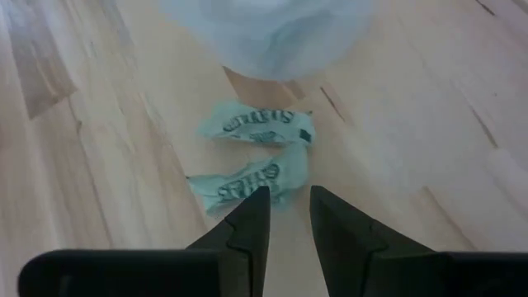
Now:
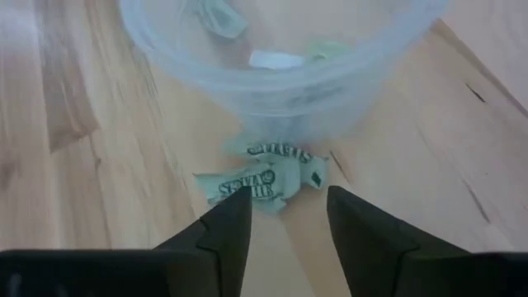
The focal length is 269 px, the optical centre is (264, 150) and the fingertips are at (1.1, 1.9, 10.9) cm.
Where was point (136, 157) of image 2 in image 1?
[117, 117]
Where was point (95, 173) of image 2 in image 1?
[77, 136]
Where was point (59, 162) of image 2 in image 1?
[40, 128]
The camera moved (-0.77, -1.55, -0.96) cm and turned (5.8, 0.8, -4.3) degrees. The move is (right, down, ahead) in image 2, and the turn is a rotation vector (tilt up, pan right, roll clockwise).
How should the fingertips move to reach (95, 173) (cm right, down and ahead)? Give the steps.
Same point in image 1: (77, 136)
Lens distortion: small
With the camera's turn undone = (77, 136) rotated by (-5.8, -0.8, 4.3) degrees = (72, 149)
Shift in y = 149 - 173 = -24 px
Pixels from centre = 149 - 150 = -1 px
Depth = (focal length * move down - pixels from centre * move ahead) / shift = (269 * (-1.55) - (-1) * (-0.96)) / (-24) = (-416.95 - 0.96) / (-24) = -417.91 / (-24) = 17.4 cm
Right of the camera ~ -11.1 cm
Down from the camera ~ 1.5 cm
From the fingertips = (right, down, depth) - fingertips = (-11.1, 1.5, 17.4) - (1.1, 1.9, 10.9) = (-12.2, -0.4, 6.5) cm
Between the fingers? no
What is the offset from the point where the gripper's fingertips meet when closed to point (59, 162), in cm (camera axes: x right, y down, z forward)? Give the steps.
Same point in image 1: (40, 128)
Lens distortion: small
With the camera's turn undone = (40, 128) rotated by (-5.8, -0.8, 4.3) degrees = (36, 138)
Shift in y = 138 - 162 = -24 px
Pixels from centre = 138 - 150 = -12 px
Depth = (focal length * move down - pixels from centre * move ahead) / shift = (269 * (-1.55) - (-12) * (-0.96)) / (-24) = (-416.95 - 11.52) / (-24) = -428.47 / (-24) = 17.9 cm
Right of the camera = (x - centre x) * depth / focal length = (59 - 264) * 17.9 / 269 = -13.6 cm
Down from the camera = (y - centre y) * depth / focal length = (162 - 150) * 17.9 / 269 = 0.8 cm
From the fingertips = (right, down, depth) - fingertips = (-13.6, 0.8, 17.9) - (1.1, 1.9, 10.9) = (-14.7, -1.1, 7.0) cm
Between the fingers? no
